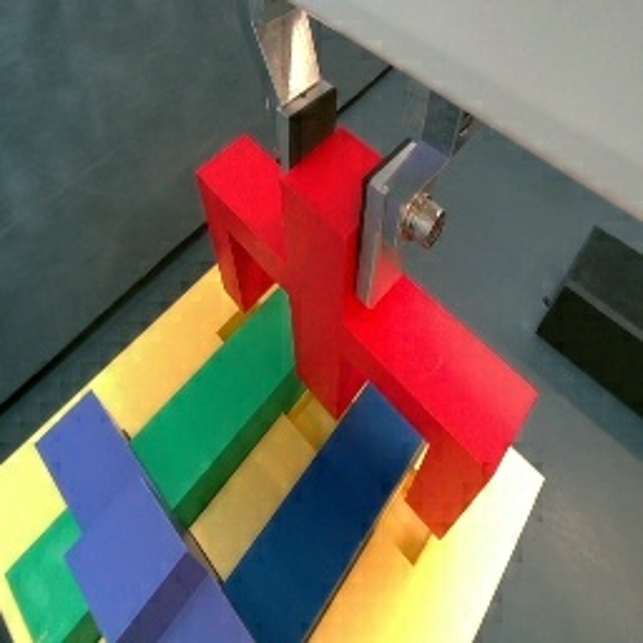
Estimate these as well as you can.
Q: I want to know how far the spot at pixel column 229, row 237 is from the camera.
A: 0.191 metres.
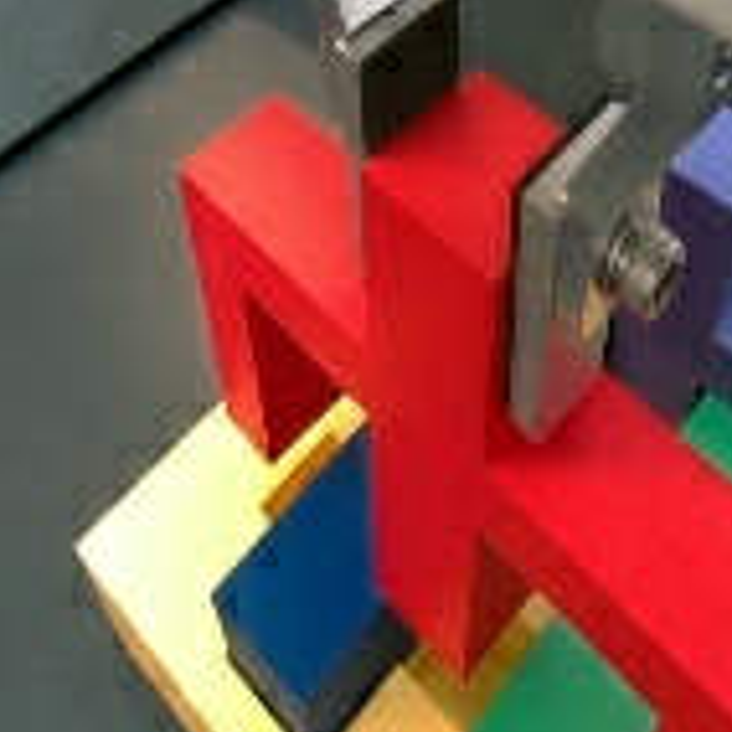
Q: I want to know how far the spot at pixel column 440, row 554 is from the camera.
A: 0.169 metres.
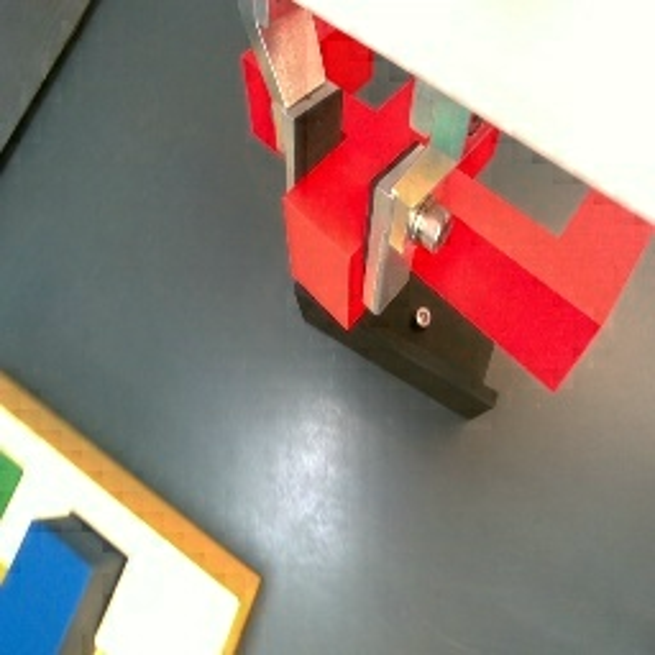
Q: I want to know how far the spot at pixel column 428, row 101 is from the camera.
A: 0.104 metres.
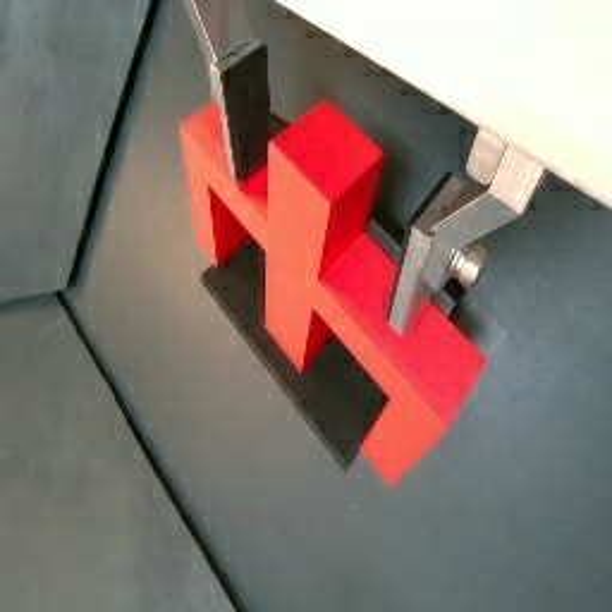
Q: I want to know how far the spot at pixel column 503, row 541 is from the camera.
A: 0.191 metres.
